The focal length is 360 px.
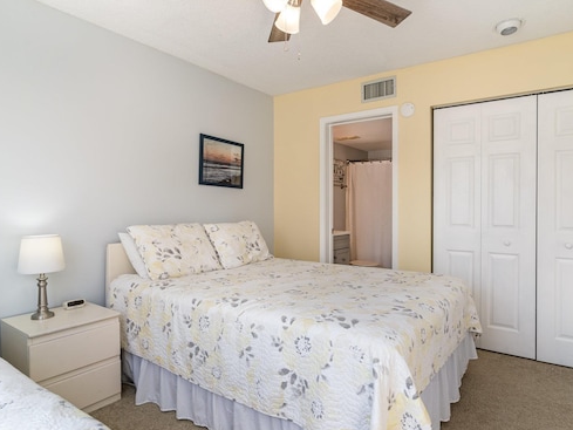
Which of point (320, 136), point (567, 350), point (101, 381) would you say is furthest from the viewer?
point (320, 136)

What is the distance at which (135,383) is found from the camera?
2.33 meters

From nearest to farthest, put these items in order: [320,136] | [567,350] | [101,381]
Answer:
1. [101,381]
2. [567,350]
3. [320,136]

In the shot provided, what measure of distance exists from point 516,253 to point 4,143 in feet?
12.1

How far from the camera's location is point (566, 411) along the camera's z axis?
204cm

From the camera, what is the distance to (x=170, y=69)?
3057 millimetres

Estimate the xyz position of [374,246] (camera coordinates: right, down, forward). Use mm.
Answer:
(1391, 495, 5569)

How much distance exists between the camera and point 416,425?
130 centimetres

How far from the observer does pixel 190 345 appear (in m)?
1.94

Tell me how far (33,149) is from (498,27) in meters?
3.24

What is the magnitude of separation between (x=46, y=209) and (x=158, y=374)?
1268 millimetres

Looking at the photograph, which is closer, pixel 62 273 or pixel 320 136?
pixel 62 273

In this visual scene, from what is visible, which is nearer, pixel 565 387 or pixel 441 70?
pixel 565 387

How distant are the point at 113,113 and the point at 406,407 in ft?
8.70

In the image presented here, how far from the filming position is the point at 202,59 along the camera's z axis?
3.12 metres

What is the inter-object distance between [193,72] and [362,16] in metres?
1.60

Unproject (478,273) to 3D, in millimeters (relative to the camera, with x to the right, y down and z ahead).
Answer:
(1667, 505, 3022)

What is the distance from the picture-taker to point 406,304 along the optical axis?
1.77 meters

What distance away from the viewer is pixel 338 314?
1.61m

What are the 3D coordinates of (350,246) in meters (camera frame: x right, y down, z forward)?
(1.02, 0.49, 5.59)

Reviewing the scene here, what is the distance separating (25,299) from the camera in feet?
7.54

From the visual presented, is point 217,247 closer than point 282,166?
Yes

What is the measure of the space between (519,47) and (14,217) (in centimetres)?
378
